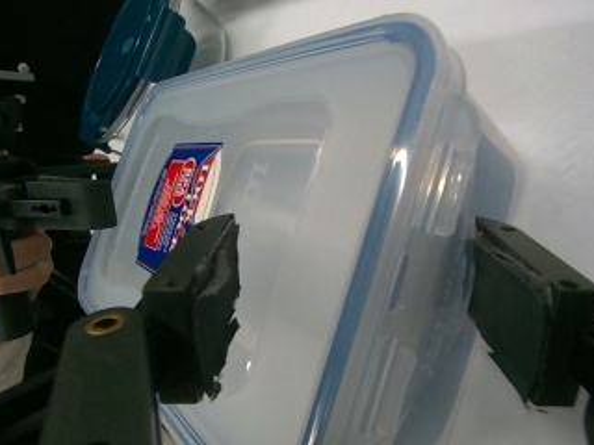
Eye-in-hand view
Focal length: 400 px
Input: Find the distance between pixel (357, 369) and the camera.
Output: 8.1 centimetres
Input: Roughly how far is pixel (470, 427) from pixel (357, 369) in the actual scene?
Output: 7.0 centimetres
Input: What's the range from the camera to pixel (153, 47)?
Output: 26.8 centimetres
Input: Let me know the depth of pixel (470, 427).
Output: 12.4 centimetres
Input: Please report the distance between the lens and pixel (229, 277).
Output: 8.3 centimetres
